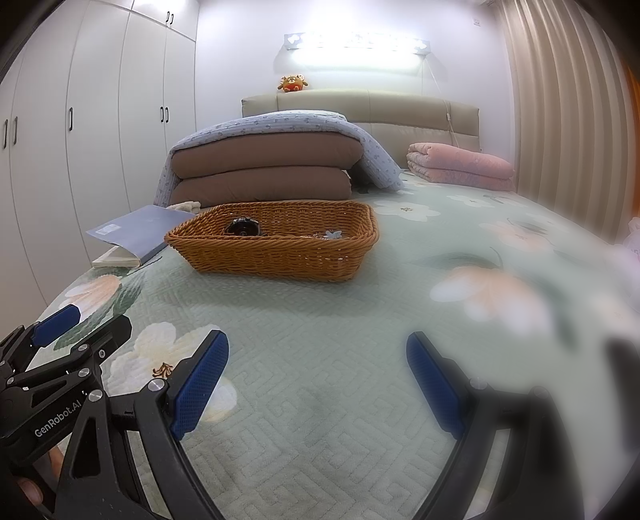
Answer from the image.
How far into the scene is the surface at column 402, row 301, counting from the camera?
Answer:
25.9 cm
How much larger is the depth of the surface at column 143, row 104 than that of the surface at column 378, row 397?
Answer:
87.7 cm
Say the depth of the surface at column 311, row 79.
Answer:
155.9 cm
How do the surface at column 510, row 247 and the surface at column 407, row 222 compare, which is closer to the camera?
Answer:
the surface at column 510, row 247
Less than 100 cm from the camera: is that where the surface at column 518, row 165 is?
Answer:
no
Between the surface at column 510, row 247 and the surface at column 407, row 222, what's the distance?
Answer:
23.9 cm
